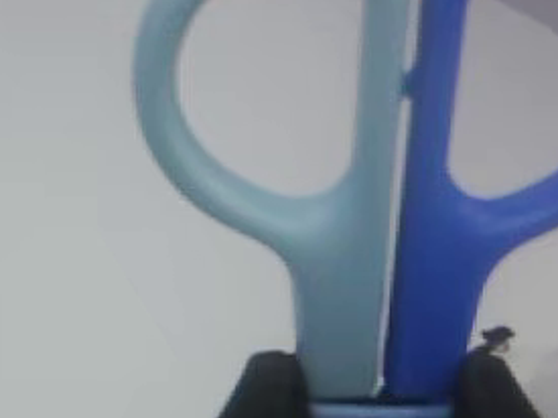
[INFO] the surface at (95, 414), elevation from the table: 0 inches
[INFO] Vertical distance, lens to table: 9 inches
